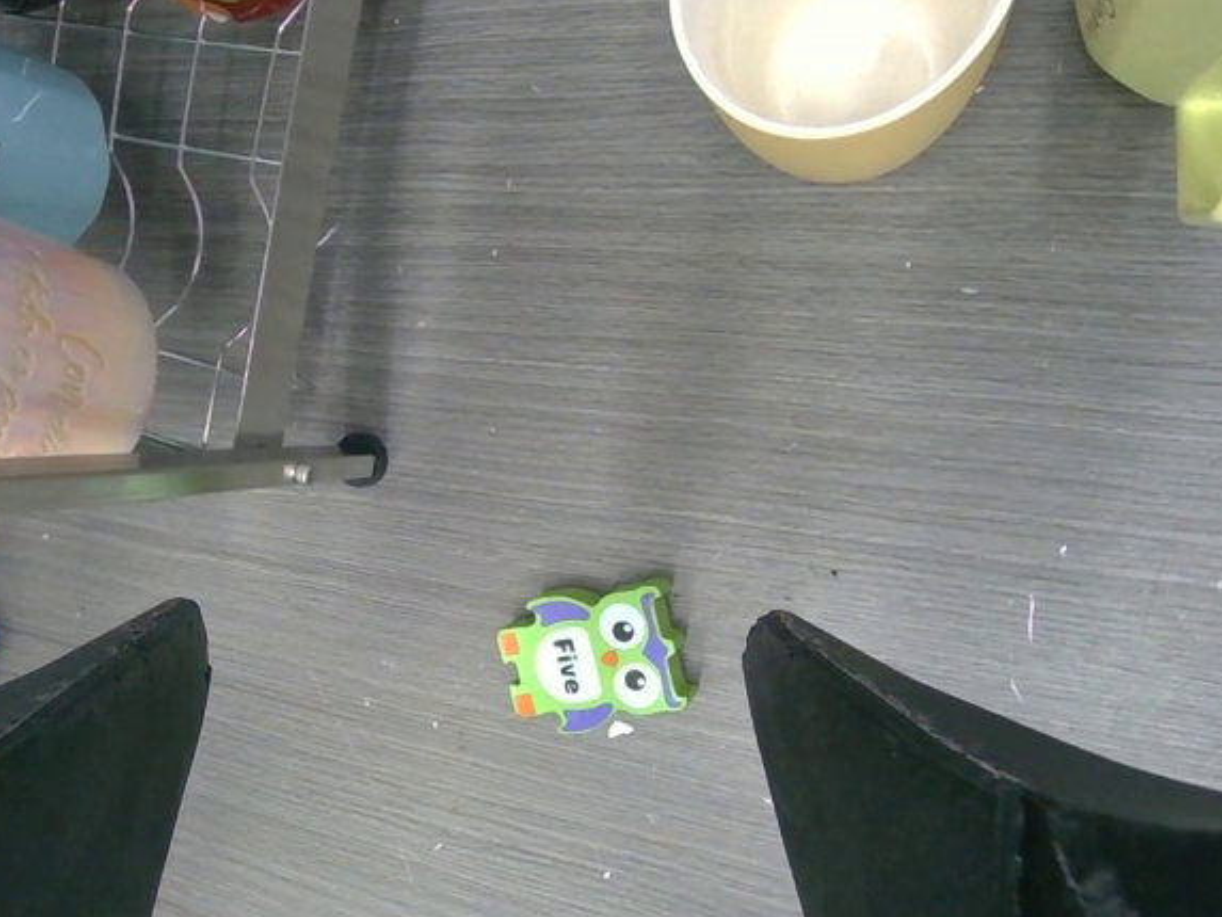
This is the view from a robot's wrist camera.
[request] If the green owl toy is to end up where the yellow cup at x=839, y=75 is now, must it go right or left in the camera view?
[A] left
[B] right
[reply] [B] right
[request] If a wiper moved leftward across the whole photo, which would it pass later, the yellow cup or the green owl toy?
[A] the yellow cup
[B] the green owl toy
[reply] [B] the green owl toy
